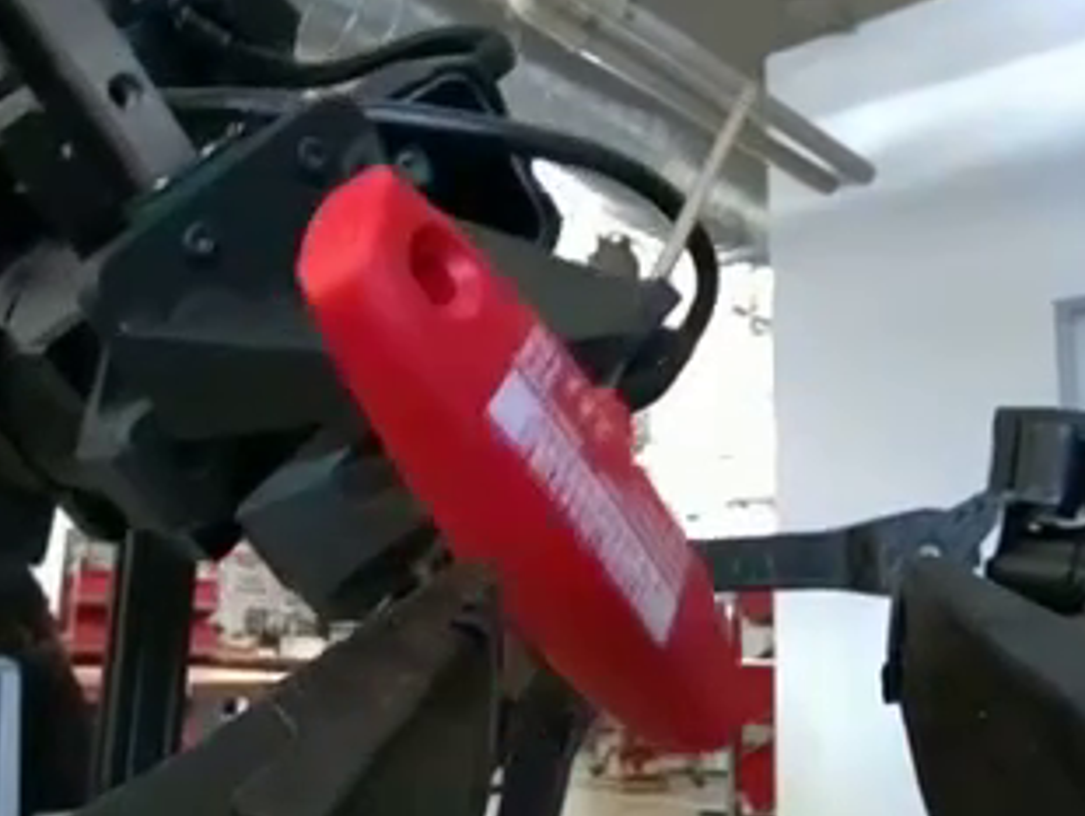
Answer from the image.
1. Can you estimate how long the red-handled screwdriver is?
Options: 2.9 in | 1.3 in | 0.3 in | 0.6 in
2.9 in
